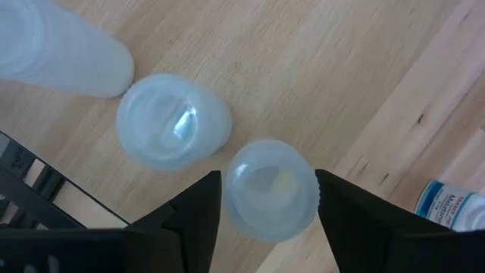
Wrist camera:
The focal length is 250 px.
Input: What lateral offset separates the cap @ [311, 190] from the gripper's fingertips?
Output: Approximately 1.6 centimeters right.
